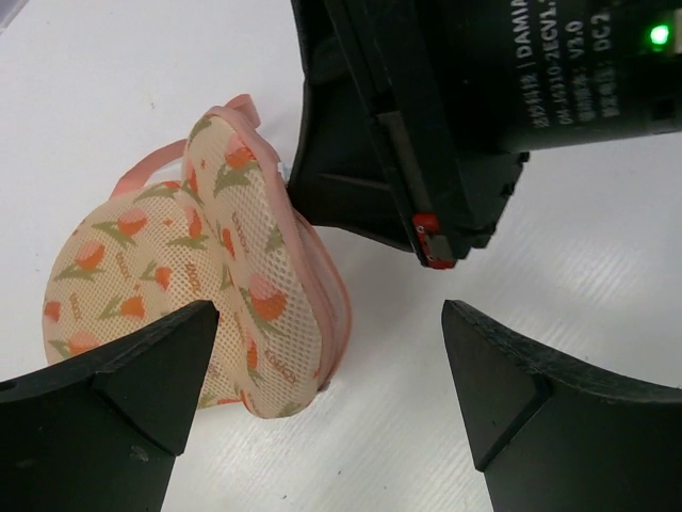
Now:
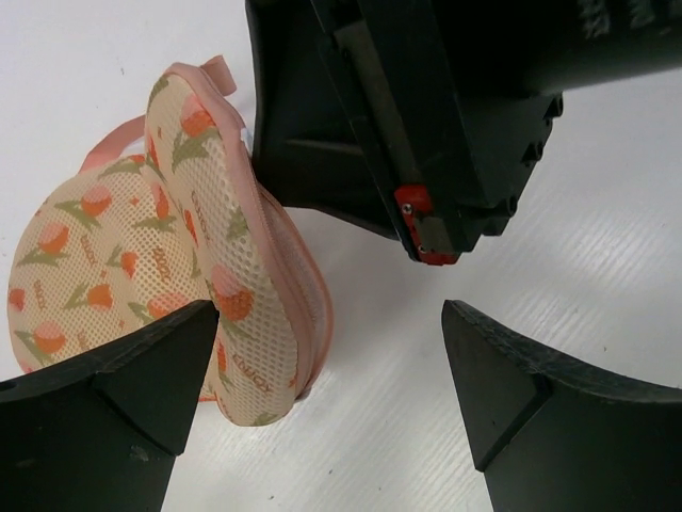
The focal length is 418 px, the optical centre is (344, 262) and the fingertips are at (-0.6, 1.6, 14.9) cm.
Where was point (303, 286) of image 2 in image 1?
[327, 290]
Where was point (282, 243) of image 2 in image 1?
[310, 255]
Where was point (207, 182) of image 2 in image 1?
[248, 205]
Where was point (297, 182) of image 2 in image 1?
[325, 206]
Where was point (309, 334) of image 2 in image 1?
[332, 330]
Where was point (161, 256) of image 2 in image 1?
[193, 271]
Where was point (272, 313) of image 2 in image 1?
[302, 312]
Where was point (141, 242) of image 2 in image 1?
[174, 258]
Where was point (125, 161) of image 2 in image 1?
[158, 187]
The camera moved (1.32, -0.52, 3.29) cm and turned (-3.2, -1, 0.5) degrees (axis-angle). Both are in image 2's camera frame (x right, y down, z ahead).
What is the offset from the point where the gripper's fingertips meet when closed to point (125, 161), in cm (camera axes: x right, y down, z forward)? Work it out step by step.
In image 1: (158, 187)
Lens distortion: small
With the camera's turn undone = (158, 187) rotated by (3.2, 1, -0.5) degrees = (164, 165)
Shift in x = 164 - 125 = 39 px
Pixels from centre = 164 - 344 = -180 px
Depth = (focal length * move right - pixels from centre * move ahead) / shift = (418 * 1.32 - (-180) * 3.29) / 39 = (551.76 - (-592.2)) / 39 = 1143.96 / 39 = 29.3 cm
Right of the camera = (x - centre x) * depth / focal length = (125 - 344) * 29.3 / 418 = -15.4 cm
Down from the camera = (y - centre y) * depth / focal length = (161 - 262) * 29.3 / 418 = -7.1 cm
Offset = (right, down, depth) - fingertips = (-15.4, -7.1, 29.3) - (-0.6, 1.6, 14.9) = (-14.8, -8.7, 14.4) cm
Is that point where the fingertips would close? no
